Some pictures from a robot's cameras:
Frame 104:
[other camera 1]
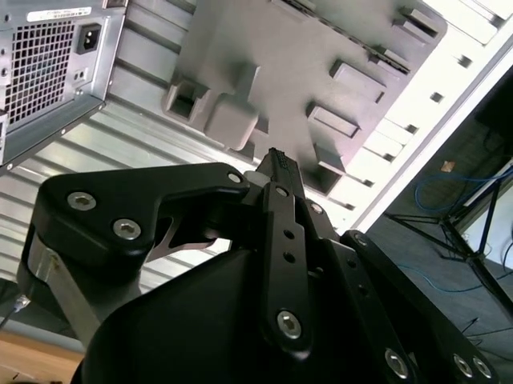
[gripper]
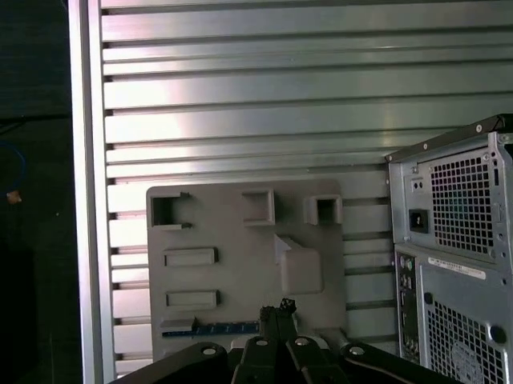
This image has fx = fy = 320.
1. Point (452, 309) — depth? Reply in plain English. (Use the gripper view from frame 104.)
The distance between the camera and point (452, 309) comes out to 25.6 cm.
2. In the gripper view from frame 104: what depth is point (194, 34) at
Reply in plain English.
Point (194, 34) appears at a camera distance of 36.6 cm.
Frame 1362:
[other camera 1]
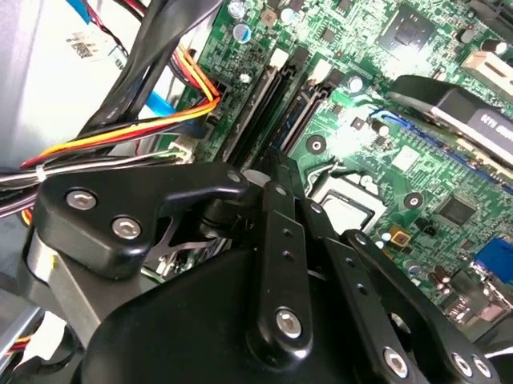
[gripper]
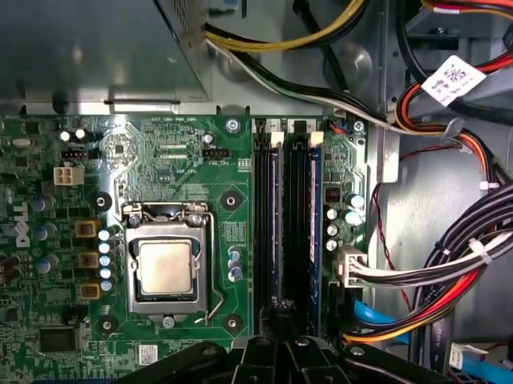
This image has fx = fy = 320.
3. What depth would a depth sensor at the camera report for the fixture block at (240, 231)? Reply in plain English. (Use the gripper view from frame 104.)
The camera is separated from the fixture block at (240, 231) by 35.3 cm.
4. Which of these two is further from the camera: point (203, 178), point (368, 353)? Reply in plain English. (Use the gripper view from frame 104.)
Between point (203, 178) and point (368, 353), the more distant from the lens is point (203, 178).
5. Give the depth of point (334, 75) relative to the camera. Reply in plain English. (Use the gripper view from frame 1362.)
The camera sees point (334, 75) at a depth of 19.2 cm.
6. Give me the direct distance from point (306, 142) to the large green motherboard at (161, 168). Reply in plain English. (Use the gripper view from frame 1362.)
The real-world distance between point (306, 142) and the large green motherboard at (161, 168) is approximately 8.4 cm.
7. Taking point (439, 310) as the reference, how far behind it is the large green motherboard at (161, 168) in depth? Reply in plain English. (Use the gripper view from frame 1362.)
Along the viewing axis, the large green motherboard at (161, 168) lies beyond point (439, 310) by 4.0 cm.
